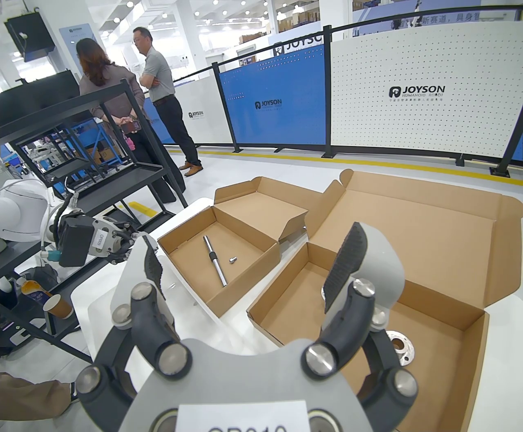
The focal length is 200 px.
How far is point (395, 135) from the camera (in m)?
1.661
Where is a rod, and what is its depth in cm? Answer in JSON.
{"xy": [213, 257], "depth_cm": 54.3}
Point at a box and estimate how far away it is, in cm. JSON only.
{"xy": [456, 240], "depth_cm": 34.0}
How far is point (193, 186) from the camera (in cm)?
223.0
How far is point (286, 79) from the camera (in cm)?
195.1
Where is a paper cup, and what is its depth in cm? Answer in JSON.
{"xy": [57, 306], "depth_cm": 66.1}
